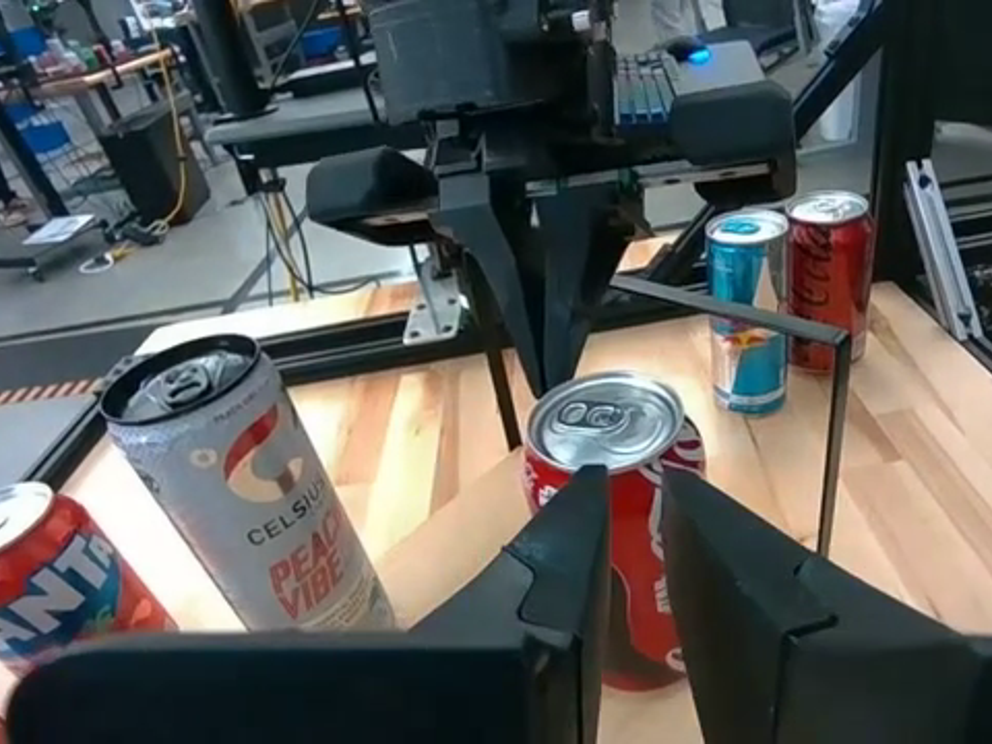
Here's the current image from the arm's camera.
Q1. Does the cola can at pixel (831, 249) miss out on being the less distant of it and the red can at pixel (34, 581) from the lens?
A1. yes

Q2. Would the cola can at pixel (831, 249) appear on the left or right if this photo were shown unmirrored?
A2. right

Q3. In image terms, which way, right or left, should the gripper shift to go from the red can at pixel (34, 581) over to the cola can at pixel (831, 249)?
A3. right

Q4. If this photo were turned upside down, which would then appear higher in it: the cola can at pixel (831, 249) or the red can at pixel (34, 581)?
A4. the red can

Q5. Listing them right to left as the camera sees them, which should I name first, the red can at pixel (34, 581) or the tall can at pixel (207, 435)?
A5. the tall can

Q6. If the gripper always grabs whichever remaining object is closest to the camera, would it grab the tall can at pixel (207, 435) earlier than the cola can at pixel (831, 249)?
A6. yes

